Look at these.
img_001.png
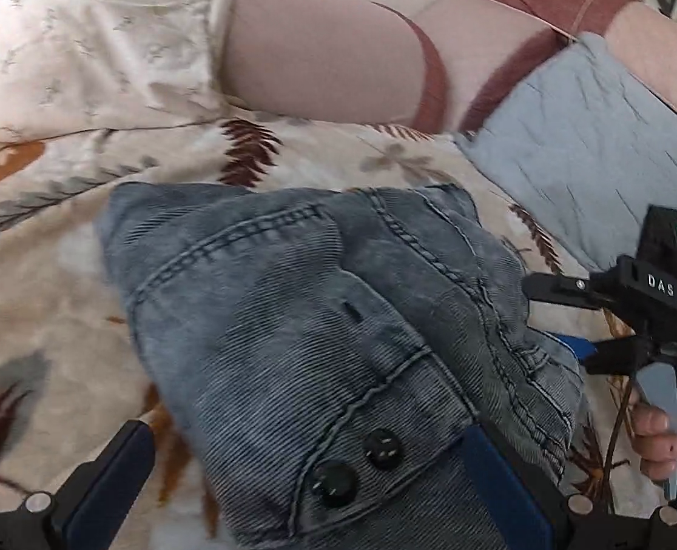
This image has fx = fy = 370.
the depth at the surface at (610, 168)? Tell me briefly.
Estimated at 0.449 meters.
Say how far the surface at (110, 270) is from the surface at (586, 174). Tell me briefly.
Best guess: 0.609 meters.
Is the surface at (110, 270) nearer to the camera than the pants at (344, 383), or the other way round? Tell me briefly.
The pants at (344, 383) is nearer.
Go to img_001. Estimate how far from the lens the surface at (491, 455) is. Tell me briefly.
The camera is 0.085 meters from the surface at (491, 455).
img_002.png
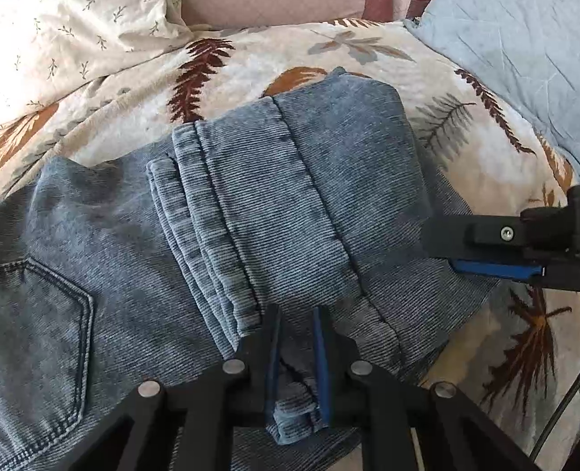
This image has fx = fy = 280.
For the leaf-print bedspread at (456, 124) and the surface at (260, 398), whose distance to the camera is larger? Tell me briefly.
The leaf-print bedspread at (456, 124) is farther.
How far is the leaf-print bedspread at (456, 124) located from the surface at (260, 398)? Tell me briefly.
0.296 meters
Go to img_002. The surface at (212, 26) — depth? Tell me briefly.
0.326 meters from the camera.
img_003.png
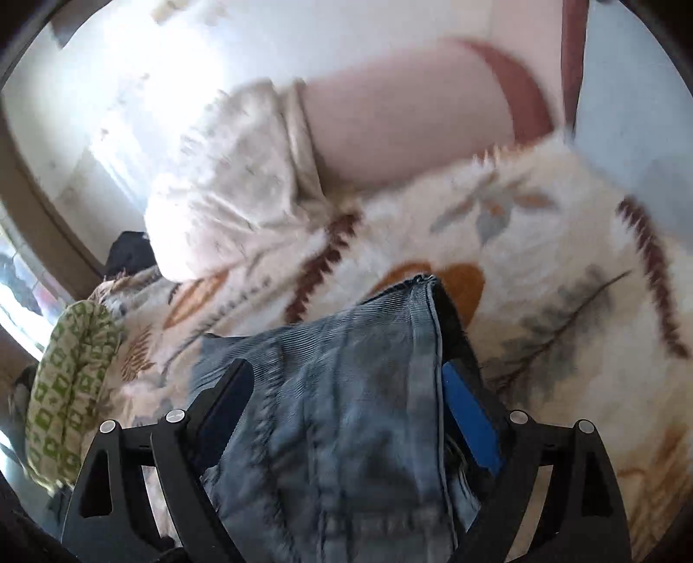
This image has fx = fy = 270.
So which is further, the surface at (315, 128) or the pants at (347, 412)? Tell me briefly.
The surface at (315, 128), it's more distant.
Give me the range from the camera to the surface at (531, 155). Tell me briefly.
Roughly 0.293 meters from the viewpoint.
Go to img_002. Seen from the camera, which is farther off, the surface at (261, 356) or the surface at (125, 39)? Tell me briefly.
It's the surface at (125, 39).
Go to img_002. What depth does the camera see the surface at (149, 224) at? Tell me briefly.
The surface at (149, 224) sits about 0.131 meters away.
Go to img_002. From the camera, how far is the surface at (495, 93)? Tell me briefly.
It's 0.320 meters away.
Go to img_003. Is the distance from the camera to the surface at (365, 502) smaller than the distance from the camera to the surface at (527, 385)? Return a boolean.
true
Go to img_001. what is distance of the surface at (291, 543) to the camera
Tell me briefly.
Depth: 0.086 meters.
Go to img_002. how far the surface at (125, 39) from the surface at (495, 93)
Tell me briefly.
~0.547 meters
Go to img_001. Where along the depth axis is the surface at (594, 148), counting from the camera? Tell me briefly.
Its depth is about 0.465 meters.
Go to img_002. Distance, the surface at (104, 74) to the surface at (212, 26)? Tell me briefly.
My estimate is 0.187 meters.
